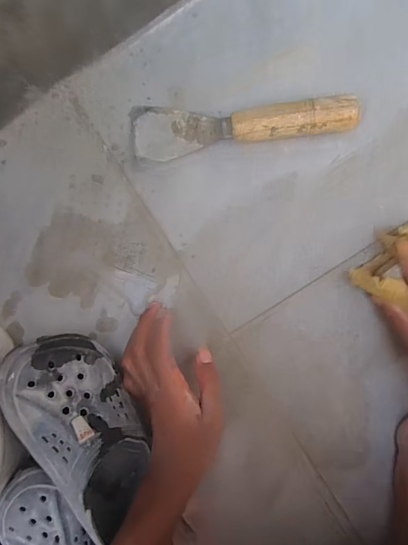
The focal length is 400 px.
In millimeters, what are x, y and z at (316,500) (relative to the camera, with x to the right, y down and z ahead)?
(119, 242, 426)

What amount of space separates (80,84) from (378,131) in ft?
1.04

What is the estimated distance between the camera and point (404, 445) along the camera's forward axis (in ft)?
1.36

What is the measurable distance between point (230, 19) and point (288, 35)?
61 millimetres

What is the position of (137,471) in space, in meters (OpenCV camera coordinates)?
(-0.071, 0.211, 0.423)

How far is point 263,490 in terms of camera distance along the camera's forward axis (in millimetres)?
430

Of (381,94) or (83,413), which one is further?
(381,94)

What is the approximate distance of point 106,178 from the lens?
16.86 inches

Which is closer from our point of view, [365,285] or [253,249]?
[365,285]

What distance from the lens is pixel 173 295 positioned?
431mm

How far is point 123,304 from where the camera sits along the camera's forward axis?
43.3cm

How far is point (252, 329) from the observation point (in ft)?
1.41

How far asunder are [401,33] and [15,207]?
0.44 metres

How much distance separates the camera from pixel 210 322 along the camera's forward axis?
1.411 ft

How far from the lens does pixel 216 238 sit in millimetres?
428

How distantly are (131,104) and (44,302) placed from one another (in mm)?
232

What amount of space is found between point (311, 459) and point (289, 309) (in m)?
0.16

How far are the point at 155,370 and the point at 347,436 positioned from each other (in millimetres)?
221

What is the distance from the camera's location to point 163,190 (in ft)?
1.39

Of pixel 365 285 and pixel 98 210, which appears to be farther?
pixel 98 210

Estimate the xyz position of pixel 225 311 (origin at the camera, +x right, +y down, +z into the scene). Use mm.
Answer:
(24, 42, 431)
